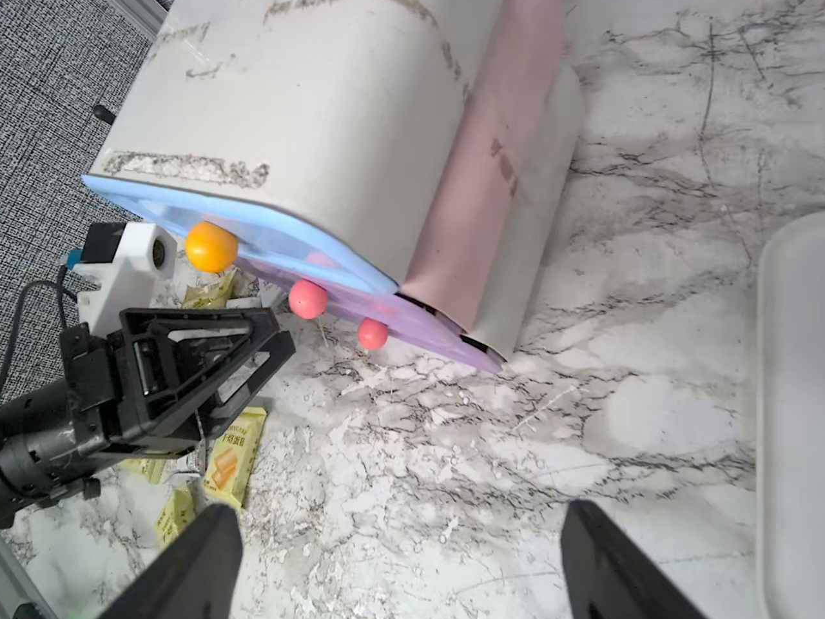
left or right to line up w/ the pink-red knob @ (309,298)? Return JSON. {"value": "left"}
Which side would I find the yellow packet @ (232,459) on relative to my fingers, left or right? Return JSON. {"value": "left"}
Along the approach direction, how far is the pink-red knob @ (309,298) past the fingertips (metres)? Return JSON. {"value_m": 0.164}
